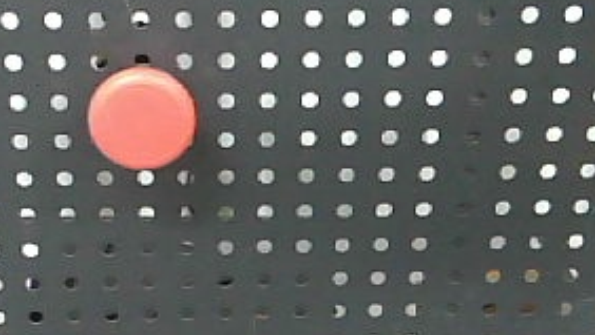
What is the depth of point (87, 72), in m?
0.387
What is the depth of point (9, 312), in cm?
43.1
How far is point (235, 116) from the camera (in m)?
0.395
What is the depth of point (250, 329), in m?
0.438
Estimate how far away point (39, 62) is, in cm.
38.4
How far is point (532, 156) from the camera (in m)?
0.406
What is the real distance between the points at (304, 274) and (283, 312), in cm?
2.0
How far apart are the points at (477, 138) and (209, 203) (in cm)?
10.7
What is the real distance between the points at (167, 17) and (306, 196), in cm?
9.0
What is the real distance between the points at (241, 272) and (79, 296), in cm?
6.8
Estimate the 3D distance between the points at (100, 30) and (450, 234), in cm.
16.1
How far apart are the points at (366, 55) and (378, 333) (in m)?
0.122
